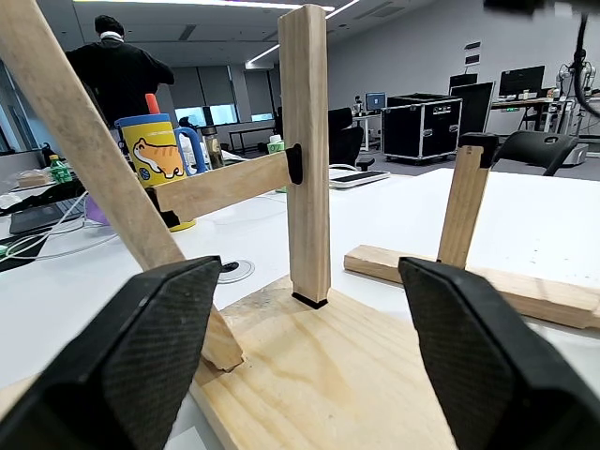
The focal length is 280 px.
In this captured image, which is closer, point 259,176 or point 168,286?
point 168,286

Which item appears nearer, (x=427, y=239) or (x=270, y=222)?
(x=427, y=239)

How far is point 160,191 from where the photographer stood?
0.524 ft

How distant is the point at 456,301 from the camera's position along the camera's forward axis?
6.4 centimetres

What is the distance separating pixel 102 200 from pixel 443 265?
5.95 inches

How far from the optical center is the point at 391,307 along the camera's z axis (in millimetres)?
262

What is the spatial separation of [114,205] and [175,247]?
35 millimetres

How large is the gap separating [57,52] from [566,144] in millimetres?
1281

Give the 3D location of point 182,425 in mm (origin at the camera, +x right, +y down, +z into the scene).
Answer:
(-79, 115, 182)

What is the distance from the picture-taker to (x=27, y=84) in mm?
115

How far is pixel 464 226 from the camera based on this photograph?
22.7cm

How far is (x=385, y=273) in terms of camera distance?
297 mm

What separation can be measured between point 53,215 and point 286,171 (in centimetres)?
90.5

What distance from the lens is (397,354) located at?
0.609 feet

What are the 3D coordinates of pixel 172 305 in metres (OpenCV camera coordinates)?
(-0.032, 0.014, 0.069)

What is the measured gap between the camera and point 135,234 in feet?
0.482

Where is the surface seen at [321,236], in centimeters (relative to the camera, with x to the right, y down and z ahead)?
(1.2, -0.7, 22.7)

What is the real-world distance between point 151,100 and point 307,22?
0.421 metres

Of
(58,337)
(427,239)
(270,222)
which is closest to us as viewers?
(58,337)

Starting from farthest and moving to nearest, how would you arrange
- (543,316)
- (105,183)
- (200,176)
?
(543,316) > (200,176) > (105,183)

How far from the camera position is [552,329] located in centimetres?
21.7

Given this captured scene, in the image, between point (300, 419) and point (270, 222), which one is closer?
point (300, 419)

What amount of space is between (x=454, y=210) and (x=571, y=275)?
0.155 metres
